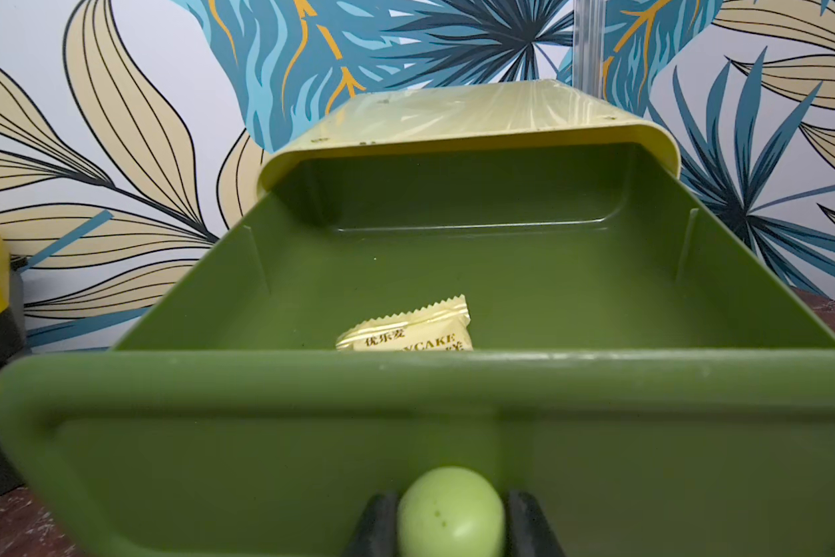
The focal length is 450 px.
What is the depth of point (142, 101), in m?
0.46
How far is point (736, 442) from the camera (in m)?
0.09
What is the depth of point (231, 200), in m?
0.52
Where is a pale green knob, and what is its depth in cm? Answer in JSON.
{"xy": [452, 508], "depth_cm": 8.2}
